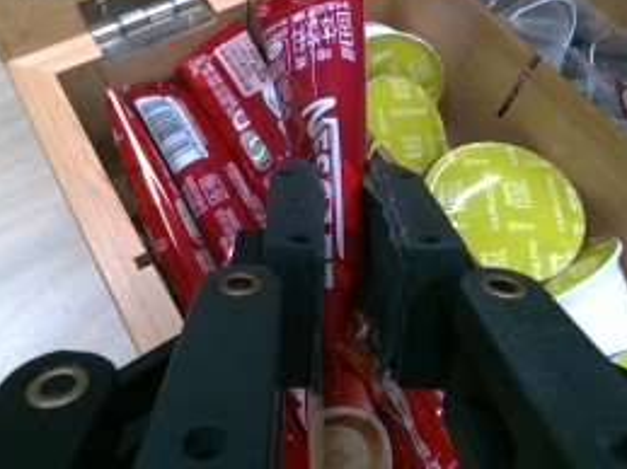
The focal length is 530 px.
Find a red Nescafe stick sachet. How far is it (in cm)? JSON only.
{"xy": [187, 262], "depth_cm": 12.5}
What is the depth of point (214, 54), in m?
0.173
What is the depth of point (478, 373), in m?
0.067
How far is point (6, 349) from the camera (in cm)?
18.6
